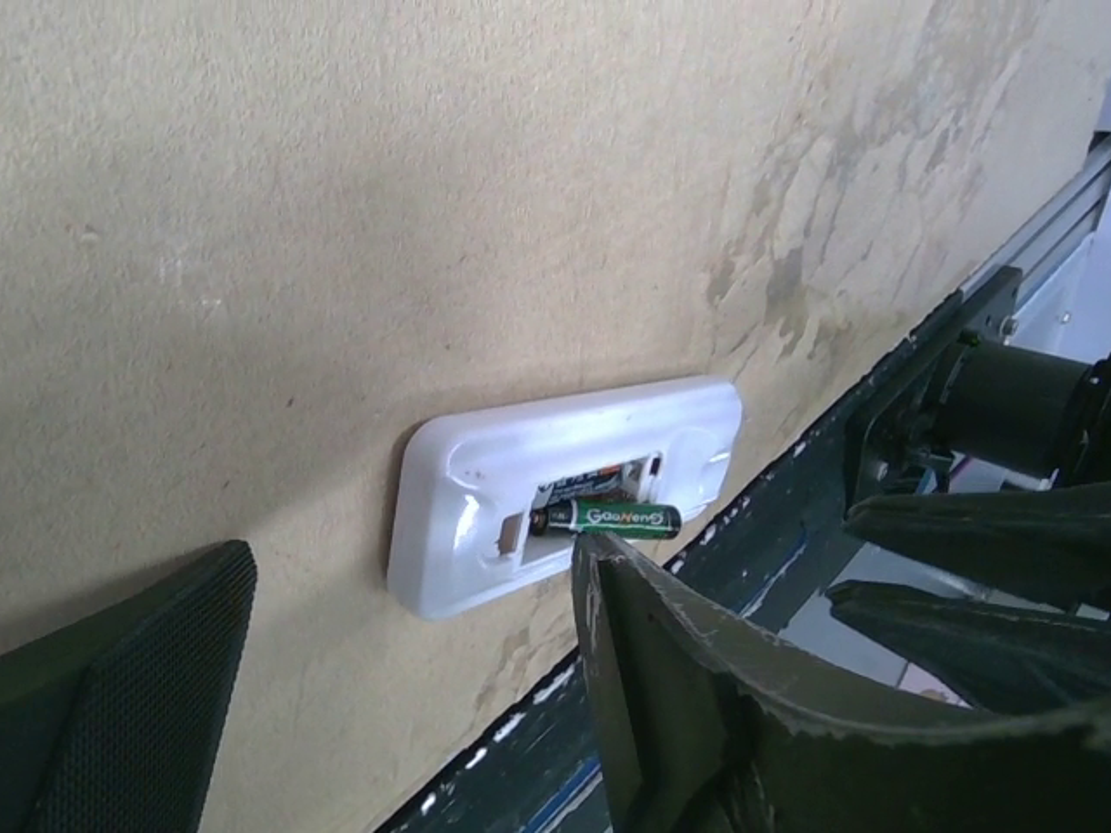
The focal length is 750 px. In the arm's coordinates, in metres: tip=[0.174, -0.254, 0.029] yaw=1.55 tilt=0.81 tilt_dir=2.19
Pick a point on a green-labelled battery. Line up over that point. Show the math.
Green-labelled battery: at (575, 516)
Going straight down, the gripper lands at: (353, 500)
Offset right in the image ~ 0.053 m
Offset up in the image ~ -0.016 m
Image right, in the arm's axes = (cos(yaw), sin(yaw)) = (cos(1.55), sin(1.55)) = (0.021, 1.000)
Image up, in the arm's axes = (-sin(yaw), cos(yaw)) = (-1.000, 0.021)
Move = offset right * image right + offset up * image up = 0.053 * (0.021, 1.000) + (-0.016) * (-1.000, 0.021) = (0.017, 0.053) m
Target = tip + move = (0.174, -0.254) + (0.017, 0.053) = (0.191, -0.201) m
Length of the move = sqrt(0.017**2 + 0.053**2) = 0.056 m
Lined up already (within 0.02 m)? 0.056 >= 0.02, so no
